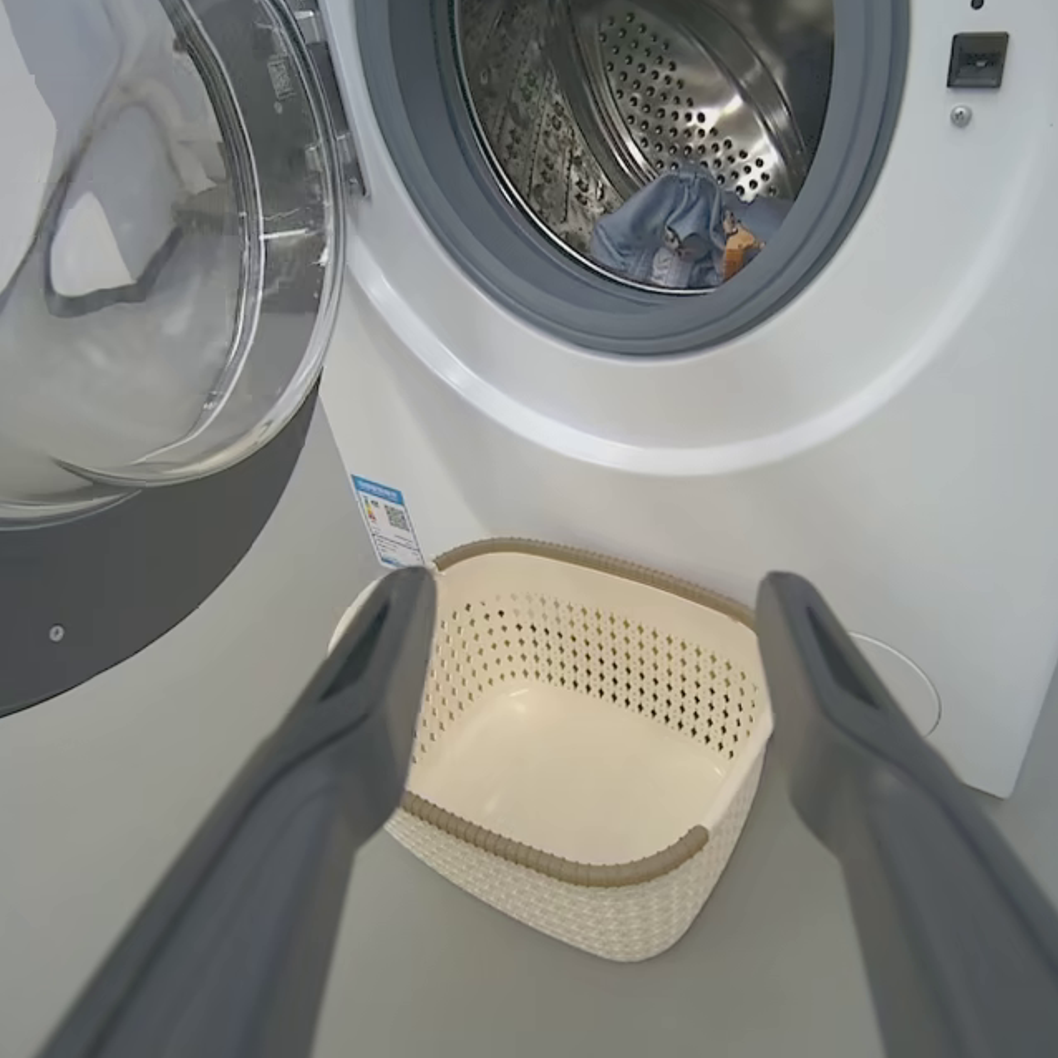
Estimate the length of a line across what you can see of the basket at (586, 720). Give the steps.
Actual span ≈ 23.2 cm
Edges: (538, 928), (623, 563)
Apparent span = √((623 − 538)² + (928 − 563)²) = 375 px
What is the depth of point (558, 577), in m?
0.606
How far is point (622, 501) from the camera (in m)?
0.555
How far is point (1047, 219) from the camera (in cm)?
33.0
